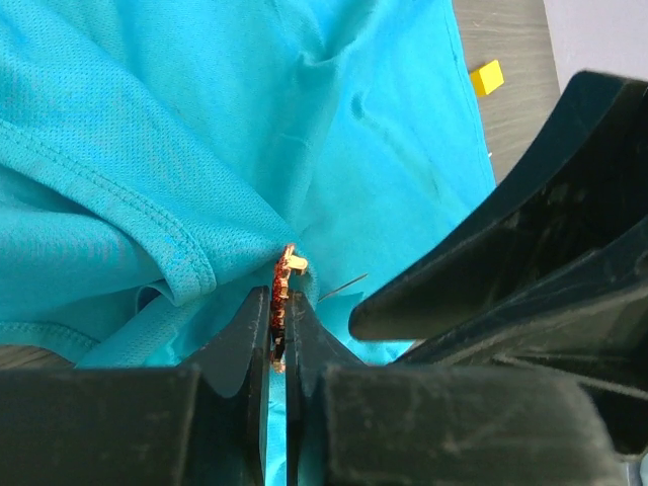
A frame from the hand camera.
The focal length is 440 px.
Along the viewing axis, pixel [145, 52] lies beyond pixel [579, 305] by 8.5 cm.
distance from pixel [279, 197] to pixel [548, 212] is roughly 13.3 cm
The Euclidean distance from pixel [232, 391] to pixel [28, 87] measures 12.8 cm.
From the camera's viewpoint, the closer of pixel [232, 391] and pixel [28, 87] is pixel [232, 391].
Measured from the camera, the closer of pixel [279, 197] and pixel [548, 212] is pixel [548, 212].
In this image, the depth of pixel [532, 336] is roughly 12.5 cm.
